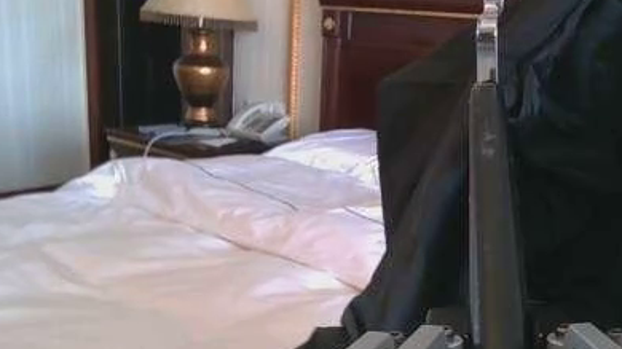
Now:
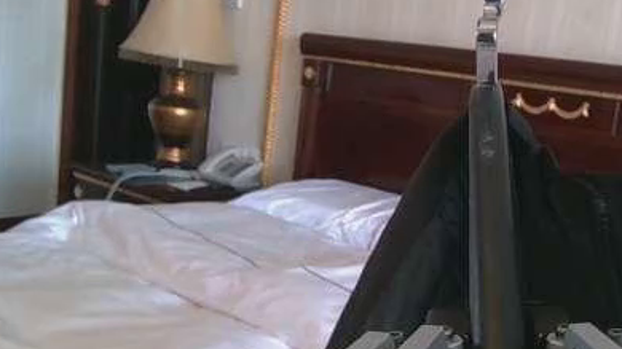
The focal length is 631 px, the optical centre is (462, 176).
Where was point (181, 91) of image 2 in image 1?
[203, 50]
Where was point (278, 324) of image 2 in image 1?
[325, 260]
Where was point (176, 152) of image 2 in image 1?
[203, 111]
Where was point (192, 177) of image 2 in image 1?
[221, 134]
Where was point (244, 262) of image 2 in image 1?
[286, 206]
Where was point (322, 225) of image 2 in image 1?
[356, 171]
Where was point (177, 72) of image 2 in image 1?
[199, 31]
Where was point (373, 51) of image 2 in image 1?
out of view
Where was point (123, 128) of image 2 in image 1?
[148, 93]
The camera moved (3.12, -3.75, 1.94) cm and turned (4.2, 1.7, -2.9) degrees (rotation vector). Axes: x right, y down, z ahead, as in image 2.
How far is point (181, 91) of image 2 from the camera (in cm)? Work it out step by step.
Match in image 1: (203, 50)
Lens distortion: small
With the camera's turn undone = (203, 50) rotated by (-4.2, -1.7, 2.9) degrees = (190, 83)
Parallax in x = 190 − 181 = 9 px, too small to triangulate
Depth by eye ≈ 249.5 cm
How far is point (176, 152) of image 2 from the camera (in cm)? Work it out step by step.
Match in image 1: (203, 111)
Lens distortion: small
With the camera's turn undone = (203, 111) rotated by (-4.2, -1.7, 2.9) degrees = (185, 143)
Parallax in x = 185 − 176 = 9 px, too small to triangulate
Depth by eye ≈ 252.6 cm
